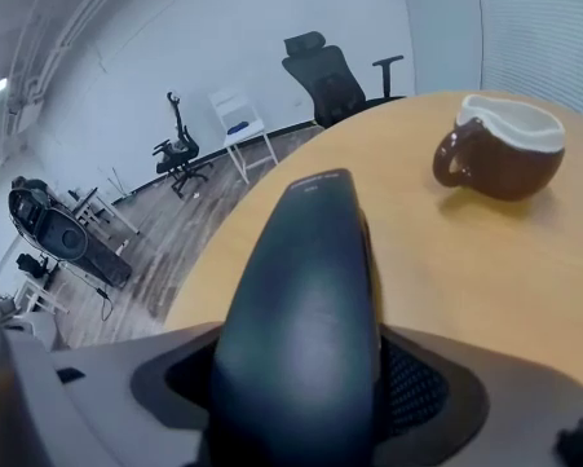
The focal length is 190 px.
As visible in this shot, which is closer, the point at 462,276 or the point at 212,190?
the point at 462,276

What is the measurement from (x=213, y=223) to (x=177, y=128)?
4.280 ft

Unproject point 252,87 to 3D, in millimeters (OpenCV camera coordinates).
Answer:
(-493, -1743, 1984)

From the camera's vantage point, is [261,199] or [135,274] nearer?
[261,199]

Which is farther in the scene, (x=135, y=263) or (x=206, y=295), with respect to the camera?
(x=135, y=263)

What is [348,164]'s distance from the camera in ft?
0.726

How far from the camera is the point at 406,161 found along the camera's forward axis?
18.9cm

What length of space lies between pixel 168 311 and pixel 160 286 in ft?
0.929

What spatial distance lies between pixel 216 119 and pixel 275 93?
88.0 centimetres

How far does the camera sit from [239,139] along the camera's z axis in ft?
5.197

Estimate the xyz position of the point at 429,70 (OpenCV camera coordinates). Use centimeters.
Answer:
(116.1, -139.9, 111.3)

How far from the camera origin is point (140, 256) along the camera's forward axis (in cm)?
178.9

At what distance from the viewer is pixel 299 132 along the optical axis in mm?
2333

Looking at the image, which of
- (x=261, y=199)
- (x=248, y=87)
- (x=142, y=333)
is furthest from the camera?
(x=248, y=87)

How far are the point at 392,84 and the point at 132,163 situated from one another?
4105 mm

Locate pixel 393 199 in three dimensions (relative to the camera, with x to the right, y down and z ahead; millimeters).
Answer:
(94, -31, 164)

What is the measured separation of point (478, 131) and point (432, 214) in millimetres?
75

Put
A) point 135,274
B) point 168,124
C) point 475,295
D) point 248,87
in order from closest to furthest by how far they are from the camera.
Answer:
point 475,295 < point 135,274 < point 248,87 < point 168,124

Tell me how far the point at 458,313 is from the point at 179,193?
274.7 cm

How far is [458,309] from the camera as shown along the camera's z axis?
0.093 metres

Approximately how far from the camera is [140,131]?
240.2 cm

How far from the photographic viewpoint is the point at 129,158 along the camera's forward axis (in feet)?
9.036

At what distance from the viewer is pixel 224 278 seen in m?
0.178
